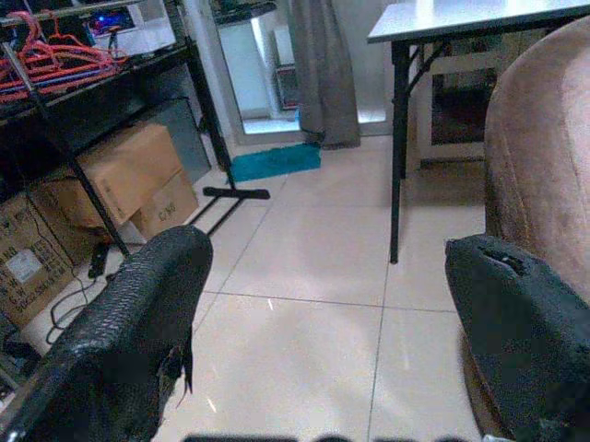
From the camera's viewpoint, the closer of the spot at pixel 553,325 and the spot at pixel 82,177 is the spot at pixel 553,325.
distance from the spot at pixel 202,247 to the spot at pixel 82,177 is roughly 118.9 cm
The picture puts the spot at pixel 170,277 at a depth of 7.4 cm.
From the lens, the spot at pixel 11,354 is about 103.1 cm away.
